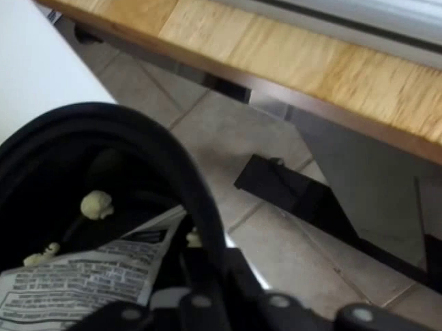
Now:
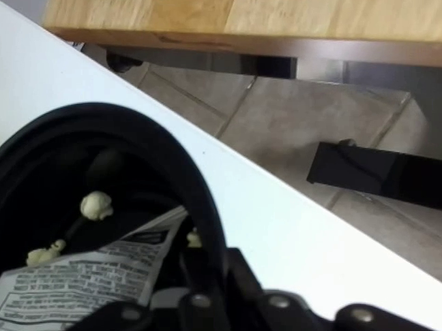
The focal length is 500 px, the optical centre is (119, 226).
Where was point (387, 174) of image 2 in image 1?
[303, 196]
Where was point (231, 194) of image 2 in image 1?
hidden
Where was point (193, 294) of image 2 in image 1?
on the gripper
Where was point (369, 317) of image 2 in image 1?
on the gripper
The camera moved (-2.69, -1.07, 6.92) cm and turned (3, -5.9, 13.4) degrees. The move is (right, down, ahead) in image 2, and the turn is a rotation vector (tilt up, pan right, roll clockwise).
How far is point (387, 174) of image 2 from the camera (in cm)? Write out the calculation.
In image 1: (303, 196)
Lens distortion: small
With the camera's turn undone = (303, 196) rotated by (-3, 5.9, -13.4) degrees = (353, 172)
Disparity in x = 353 - 387 = -34 px
Pixels from centre = 353 - 119 = 234 px
Depth = (focal length * move right - pixels from centre * move ahead) / disparity = (500 * (-2.69) - 234 * 6.92) / (-34) = (-1345 - 1619.28) / (-34) = -2964.28 / (-34) = 87.2 cm
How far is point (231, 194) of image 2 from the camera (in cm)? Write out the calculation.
In image 1: hidden, so can't triangulate
Depth ≈ 27.4 cm
